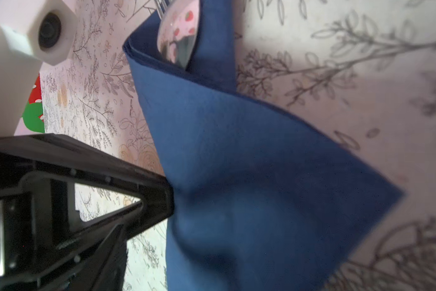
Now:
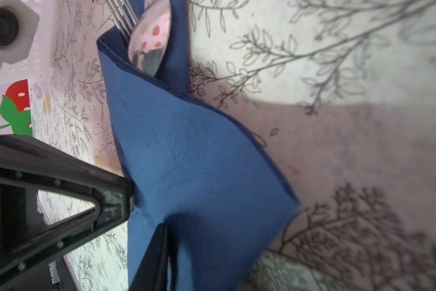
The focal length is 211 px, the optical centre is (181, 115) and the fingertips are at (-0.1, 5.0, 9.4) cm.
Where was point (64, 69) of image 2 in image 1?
[84, 60]
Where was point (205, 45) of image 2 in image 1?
[276, 34]
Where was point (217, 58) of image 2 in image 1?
[293, 49]
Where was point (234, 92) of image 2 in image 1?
[315, 87]
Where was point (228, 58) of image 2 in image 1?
[309, 48]
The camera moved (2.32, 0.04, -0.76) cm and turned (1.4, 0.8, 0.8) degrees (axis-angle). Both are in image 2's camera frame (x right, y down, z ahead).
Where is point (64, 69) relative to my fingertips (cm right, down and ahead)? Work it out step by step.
Same point in image 1: (84, 60)
Lens distortion: small
Corrected for the turn = (84, 60) rotated by (-1.4, -0.8, -0.8) degrees = (80, 67)
Shift in x = 80 - 64 = 16 px
Pixels from centre = 80 - 181 = -101 px
Depth = (focal length × move right - pixels from centre × move ahead) / shift = (211 × 2.32 - (-101) × (-0.76)) / 16 = (489.52 - 76.76) / 16 = 412.76 / 16 = 25.8 cm
Right of the camera ≈ -14.3 cm
Down from the camera ≈ -5.3 cm
Offset = (right, down, depth) - fingertips = (-14.3, -5.3, 25.8) - (-0.1, 5.0, 9.4) = (-14.2, -10.3, 16.4) cm
Between the fingers? no
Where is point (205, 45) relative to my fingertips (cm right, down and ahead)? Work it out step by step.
Same point in image 1: (276, 34)
Lens distortion: small
Corrected for the turn = (276, 34) rotated by (-1.4, -0.8, -0.8) degrees = (271, 39)
Shift in x = 271 - 205 = 66 px
Pixels from centre = 271 - 181 = 90 px
Depth = (focal length × move right - pixels from centre × move ahead) / shift = (211 × 2.32 - 90 × (-0.76)) / 66 = (489.52 - (-68.4)) / 66 = 557.92 / 66 = 8.5 cm
Right of the camera ≈ 1.0 cm
Down from the camera ≈ -2.6 cm
Offset = (right, down, depth) - fingertips = (1.0, -2.6, 8.5) - (-0.1, 5.0, 9.4) = (1.1, -7.6, -0.9) cm
Between the fingers? no
